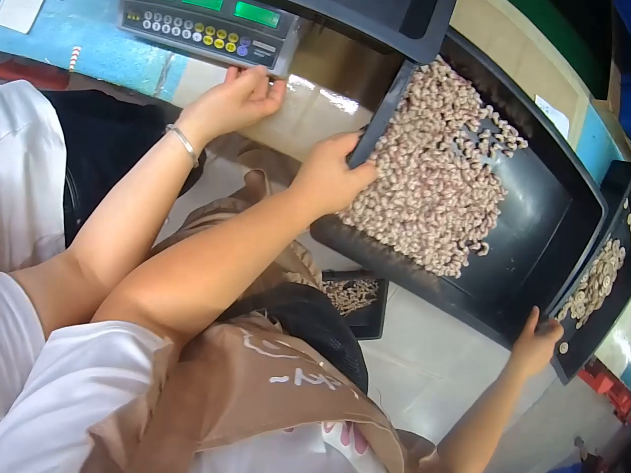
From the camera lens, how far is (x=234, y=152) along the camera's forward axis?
104.4cm

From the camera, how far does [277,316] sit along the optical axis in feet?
1.27

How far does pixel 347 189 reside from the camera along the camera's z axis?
0.32 meters

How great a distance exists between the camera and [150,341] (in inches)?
7.28

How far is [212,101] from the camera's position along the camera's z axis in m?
0.30

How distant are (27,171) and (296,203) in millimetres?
288

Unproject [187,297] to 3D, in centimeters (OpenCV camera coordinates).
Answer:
(-10.8, 5.4, 25.1)

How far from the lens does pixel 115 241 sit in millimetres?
268

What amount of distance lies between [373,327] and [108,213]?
124.1cm

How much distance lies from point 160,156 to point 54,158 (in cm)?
12.8

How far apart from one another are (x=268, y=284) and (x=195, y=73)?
0.34 m

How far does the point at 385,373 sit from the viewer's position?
4.784 feet

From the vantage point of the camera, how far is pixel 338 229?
1.392 feet

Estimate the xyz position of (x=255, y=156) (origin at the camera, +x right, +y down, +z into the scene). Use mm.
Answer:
(-200, -276, 1045)

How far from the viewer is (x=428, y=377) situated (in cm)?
148.0

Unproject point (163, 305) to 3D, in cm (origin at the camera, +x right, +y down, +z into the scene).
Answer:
(-12.5, 5.8, 23.7)

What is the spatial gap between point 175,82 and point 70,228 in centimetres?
25.0
